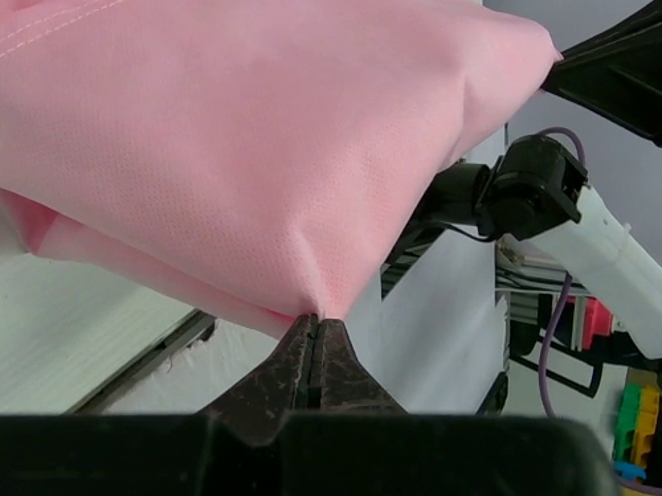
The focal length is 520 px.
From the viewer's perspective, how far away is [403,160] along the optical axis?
18.0 cm

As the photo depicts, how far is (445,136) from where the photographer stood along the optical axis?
0.653 feet

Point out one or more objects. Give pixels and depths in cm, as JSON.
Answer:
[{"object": "pink t-shirt", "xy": [232, 134], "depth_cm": 16.7}]

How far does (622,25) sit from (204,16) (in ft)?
0.75

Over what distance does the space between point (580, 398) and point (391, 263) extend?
2485mm

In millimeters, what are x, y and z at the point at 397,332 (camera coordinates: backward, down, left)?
(-557, 91, -72)

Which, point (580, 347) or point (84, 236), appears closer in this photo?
point (84, 236)

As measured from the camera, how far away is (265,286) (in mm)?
146

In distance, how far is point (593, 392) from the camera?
1.87 metres

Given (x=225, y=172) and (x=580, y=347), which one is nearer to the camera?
(x=225, y=172)

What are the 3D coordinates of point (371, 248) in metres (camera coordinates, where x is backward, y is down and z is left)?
(-0.166, 0.000, -0.013)

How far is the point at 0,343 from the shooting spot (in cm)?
21.2

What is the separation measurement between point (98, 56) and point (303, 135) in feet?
0.25

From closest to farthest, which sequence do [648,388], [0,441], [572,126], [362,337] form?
[0,441] → [362,337] → [572,126] → [648,388]

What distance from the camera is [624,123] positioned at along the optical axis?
305mm

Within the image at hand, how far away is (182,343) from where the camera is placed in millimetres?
292

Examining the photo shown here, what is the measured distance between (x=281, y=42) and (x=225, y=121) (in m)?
0.05

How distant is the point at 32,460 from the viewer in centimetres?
3.2
